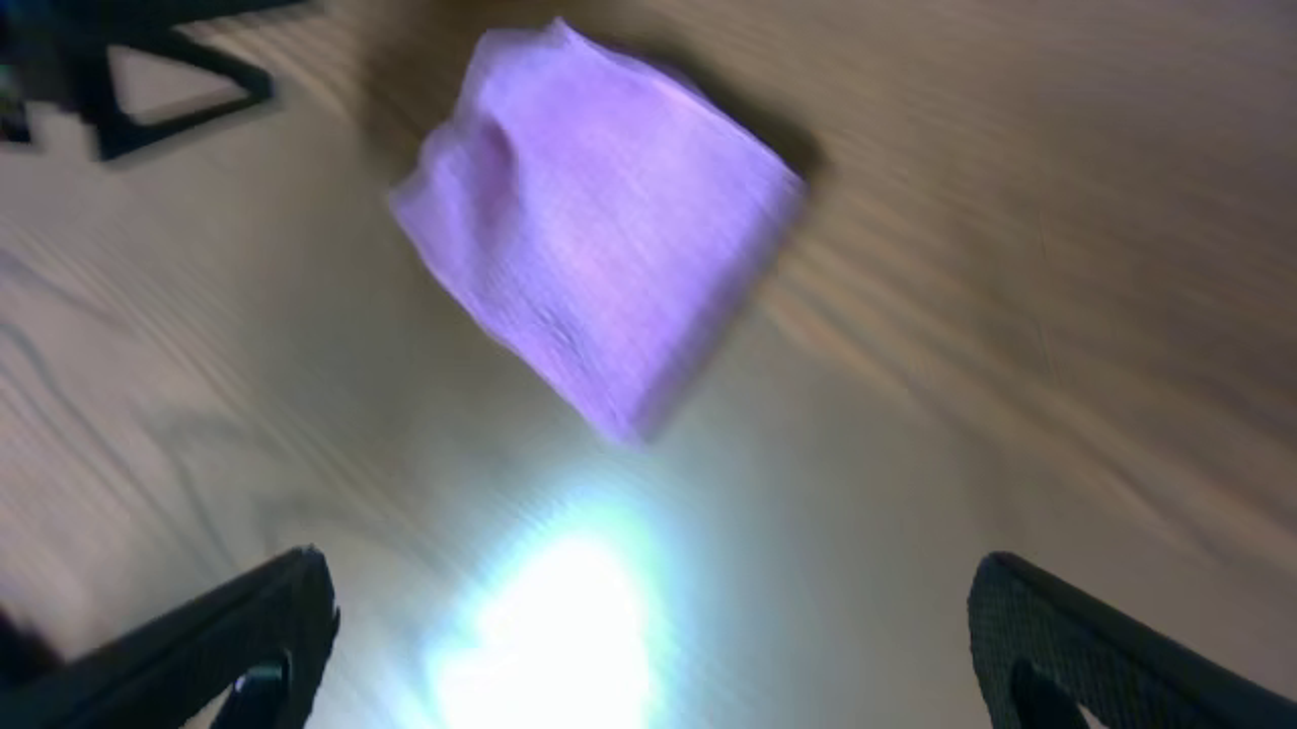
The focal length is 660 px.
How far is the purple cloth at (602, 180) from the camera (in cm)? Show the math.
Real size ≈ 14.0 cm
Edges: (500, 338), (670, 77)
Size in pixels = √((670 − 500)² + (338 − 77)²) = 311 px
Distance from the camera = focal length × real size / size in pixels = 660 × 14.0 / 311 = 29.7 cm
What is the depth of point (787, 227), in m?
0.294
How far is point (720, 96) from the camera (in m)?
0.311
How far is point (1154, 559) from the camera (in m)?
0.239
